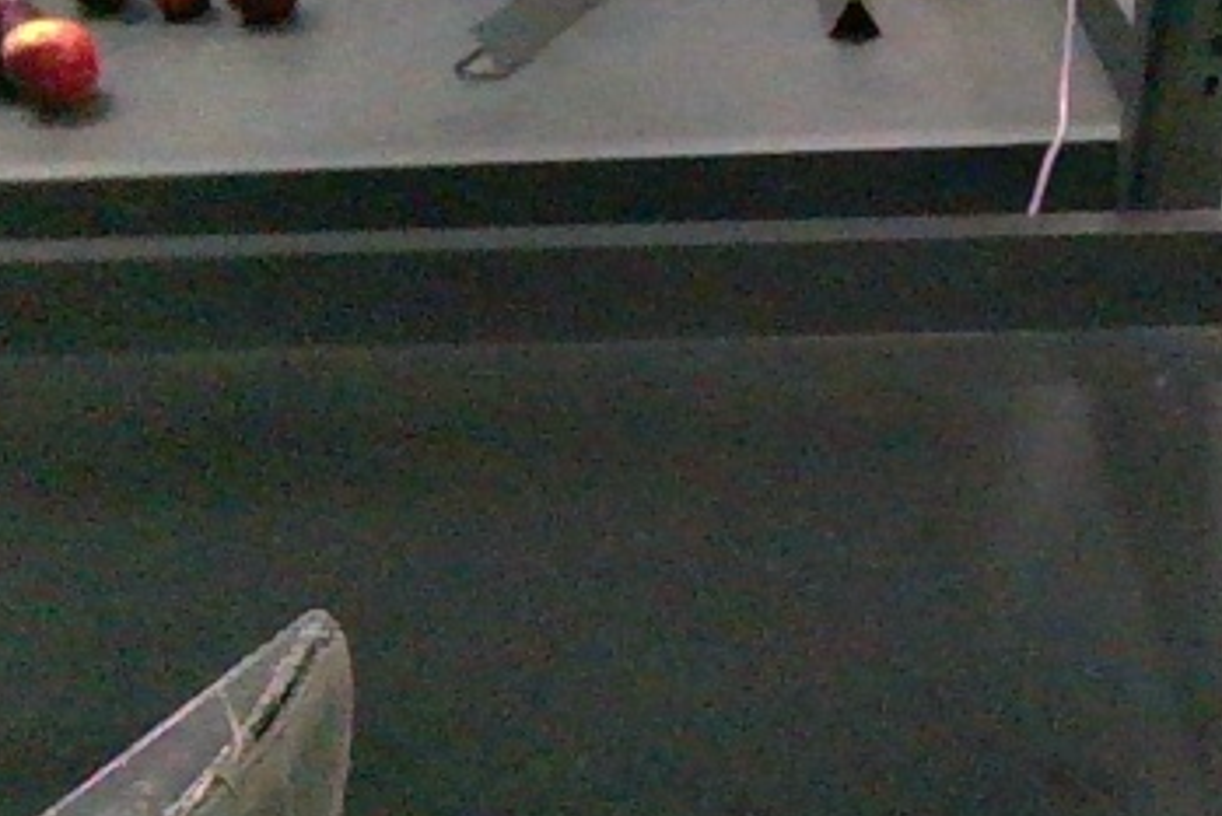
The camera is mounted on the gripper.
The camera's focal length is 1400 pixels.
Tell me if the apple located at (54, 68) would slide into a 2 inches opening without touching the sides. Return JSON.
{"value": false}

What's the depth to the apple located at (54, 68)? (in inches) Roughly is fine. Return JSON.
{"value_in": 46}

